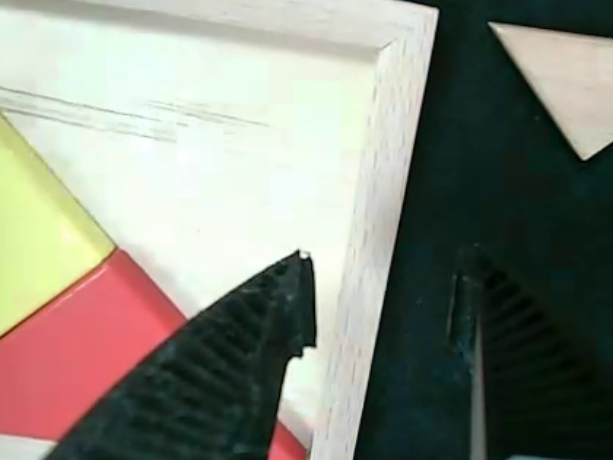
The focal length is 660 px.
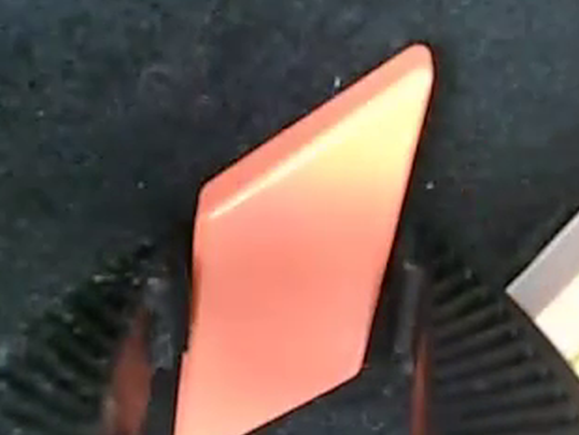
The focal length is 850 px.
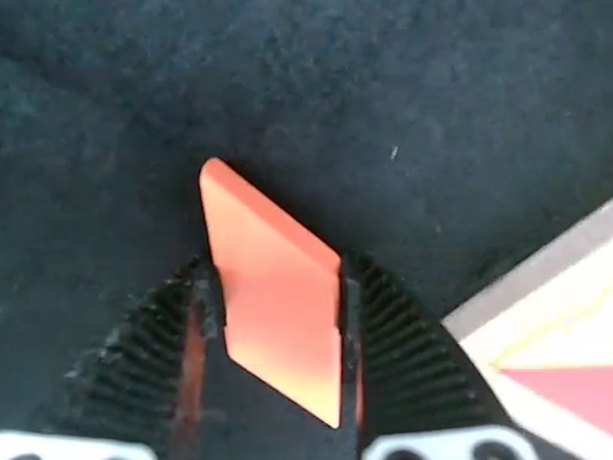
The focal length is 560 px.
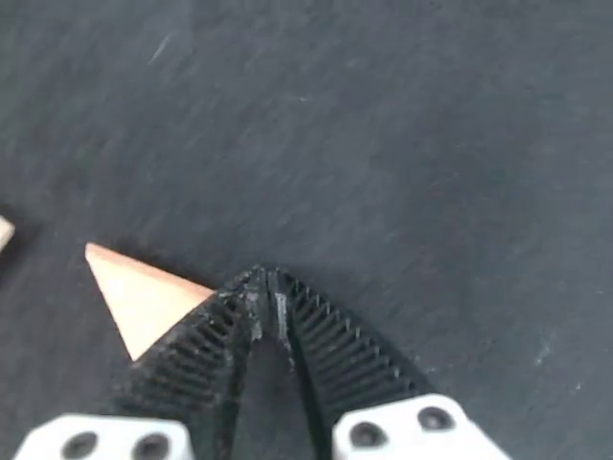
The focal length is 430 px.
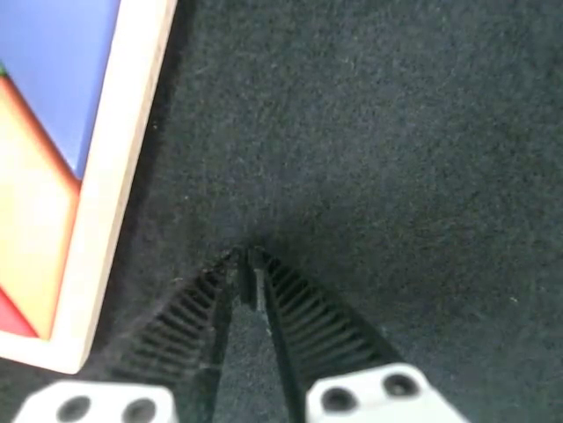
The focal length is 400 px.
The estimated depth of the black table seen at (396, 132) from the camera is 11.2 cm.
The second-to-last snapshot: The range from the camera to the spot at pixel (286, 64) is 11.4 cm.
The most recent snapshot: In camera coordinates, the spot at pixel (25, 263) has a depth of 11.8 cm.
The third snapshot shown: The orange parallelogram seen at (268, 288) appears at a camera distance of 11.6 cm.
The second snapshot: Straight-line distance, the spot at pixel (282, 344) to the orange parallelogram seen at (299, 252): 1.7 cm.
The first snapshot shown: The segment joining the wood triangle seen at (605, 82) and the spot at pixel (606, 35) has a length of 1.1 cm.
